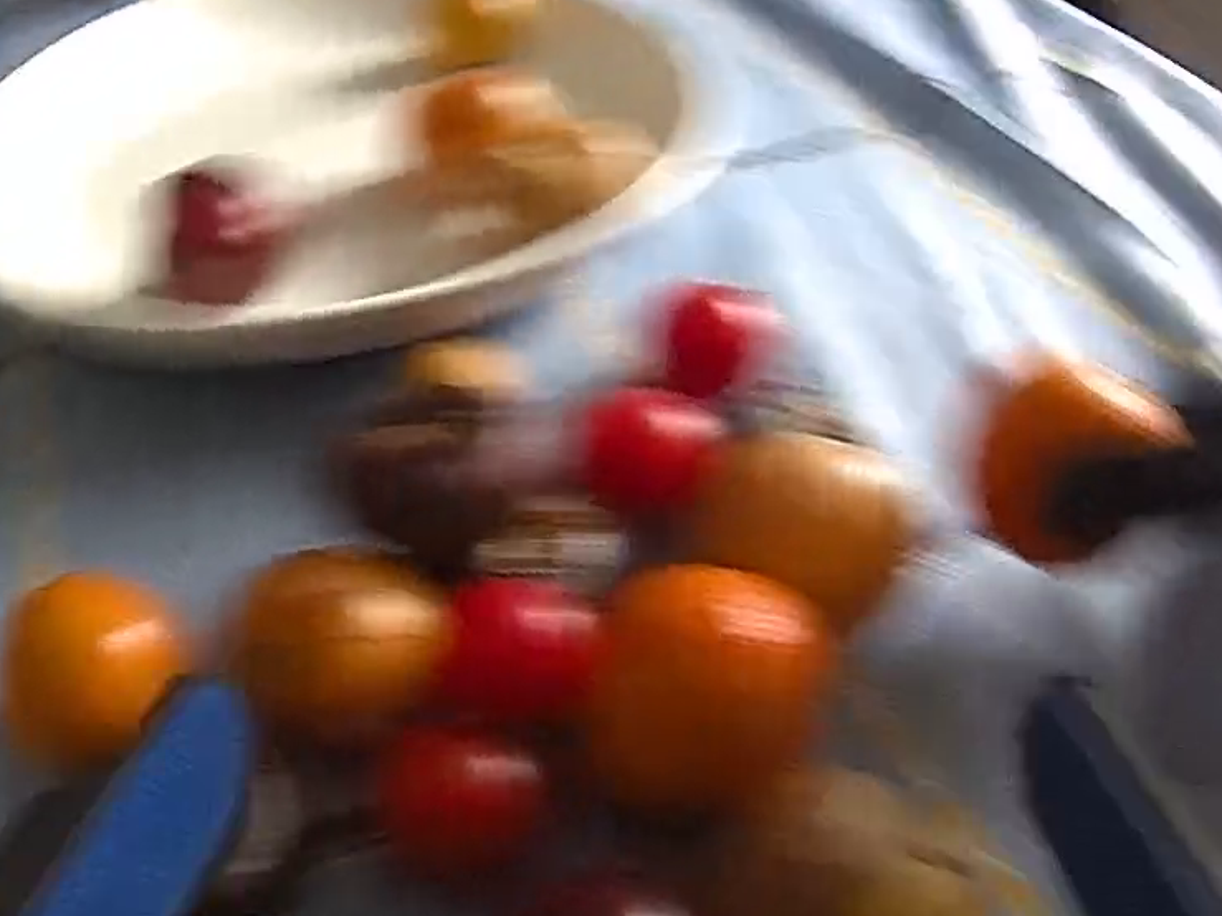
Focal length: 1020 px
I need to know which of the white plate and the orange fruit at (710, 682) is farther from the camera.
white plate
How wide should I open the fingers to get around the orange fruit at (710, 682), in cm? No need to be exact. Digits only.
4
